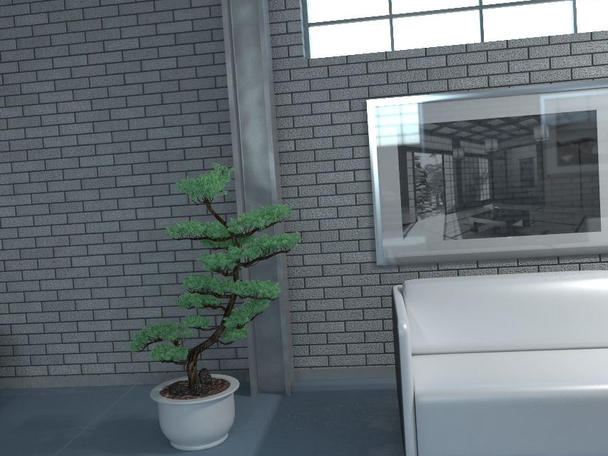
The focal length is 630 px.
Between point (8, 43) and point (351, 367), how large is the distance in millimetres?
3041

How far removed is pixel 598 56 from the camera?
369 centimetres

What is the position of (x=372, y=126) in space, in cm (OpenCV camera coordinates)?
(42, -61, 384)

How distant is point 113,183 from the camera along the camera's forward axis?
13.4 feet

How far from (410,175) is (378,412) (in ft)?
4.60

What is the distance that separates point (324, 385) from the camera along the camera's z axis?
3884 millimetres

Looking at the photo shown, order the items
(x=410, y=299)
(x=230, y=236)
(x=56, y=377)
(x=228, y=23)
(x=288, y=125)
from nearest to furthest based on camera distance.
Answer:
1. (x=230, y=236)
2. (x=410, y=299)
3. (x=228, y=23)
4. (x=288, y=125)
5. (x=56, y=377)

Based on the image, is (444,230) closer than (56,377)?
Yes

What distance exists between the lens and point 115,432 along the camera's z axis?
335 centimetres

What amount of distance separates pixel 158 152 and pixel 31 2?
1.27 meters

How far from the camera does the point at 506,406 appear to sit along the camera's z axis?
252 cm

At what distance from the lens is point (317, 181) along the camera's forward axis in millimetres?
3925

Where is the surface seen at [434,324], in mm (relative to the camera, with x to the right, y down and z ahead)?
(642, 472, 3115)

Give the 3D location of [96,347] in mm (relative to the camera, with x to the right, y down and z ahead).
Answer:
(-1371, 788, 4171)

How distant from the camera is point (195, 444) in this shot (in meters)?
3.03

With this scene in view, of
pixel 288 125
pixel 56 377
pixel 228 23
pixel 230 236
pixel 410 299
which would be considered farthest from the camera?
pixel 56 377

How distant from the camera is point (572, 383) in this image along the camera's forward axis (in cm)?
252

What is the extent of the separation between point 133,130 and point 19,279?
127 centimetres

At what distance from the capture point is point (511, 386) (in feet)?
8.35

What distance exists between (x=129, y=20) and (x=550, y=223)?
2876mm

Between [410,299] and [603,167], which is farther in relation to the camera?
[603,167]

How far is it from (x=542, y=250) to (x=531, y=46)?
121 cm
